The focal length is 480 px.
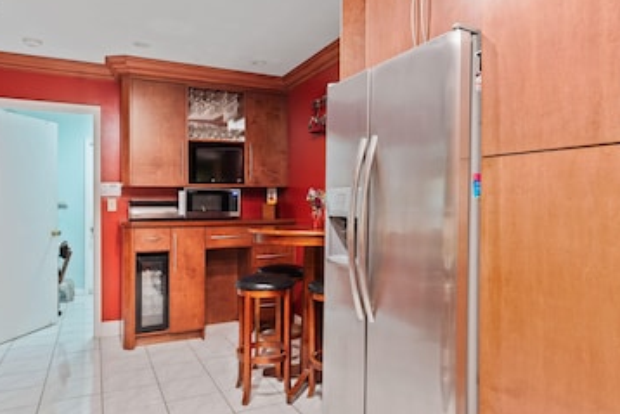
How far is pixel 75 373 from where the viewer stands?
3.53m

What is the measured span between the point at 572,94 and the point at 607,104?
91 millimetres

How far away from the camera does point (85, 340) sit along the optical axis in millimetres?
4370

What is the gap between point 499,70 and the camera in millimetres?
1300

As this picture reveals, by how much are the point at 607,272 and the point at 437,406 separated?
0.67 meters

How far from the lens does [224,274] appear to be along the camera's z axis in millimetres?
4675

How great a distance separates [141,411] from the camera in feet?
9.39

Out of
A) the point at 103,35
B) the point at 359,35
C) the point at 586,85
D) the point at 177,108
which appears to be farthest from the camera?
the point at 177,108

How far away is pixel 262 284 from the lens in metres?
2.87

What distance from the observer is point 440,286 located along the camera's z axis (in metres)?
1.44

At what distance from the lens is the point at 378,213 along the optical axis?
171cm

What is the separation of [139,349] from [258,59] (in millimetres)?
2641

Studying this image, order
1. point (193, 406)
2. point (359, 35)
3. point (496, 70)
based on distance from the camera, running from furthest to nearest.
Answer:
point (193, 406)
point (359, 35)
point (496, 70)

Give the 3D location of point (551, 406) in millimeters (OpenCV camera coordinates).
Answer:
(603, 494, 1158)

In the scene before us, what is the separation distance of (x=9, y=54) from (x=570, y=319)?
4483 millimetres

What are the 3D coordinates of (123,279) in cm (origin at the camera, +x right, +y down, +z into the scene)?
(-155, 61, 411)

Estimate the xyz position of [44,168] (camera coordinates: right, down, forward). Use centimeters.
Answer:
(-252, -37, 473)

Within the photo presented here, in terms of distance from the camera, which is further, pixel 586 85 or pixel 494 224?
pixel 494 224

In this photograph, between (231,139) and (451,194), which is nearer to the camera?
(451,194)

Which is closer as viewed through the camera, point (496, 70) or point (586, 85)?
point (586, 85)

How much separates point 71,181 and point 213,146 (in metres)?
2.86

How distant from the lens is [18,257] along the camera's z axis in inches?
171

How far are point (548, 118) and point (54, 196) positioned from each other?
191 inches
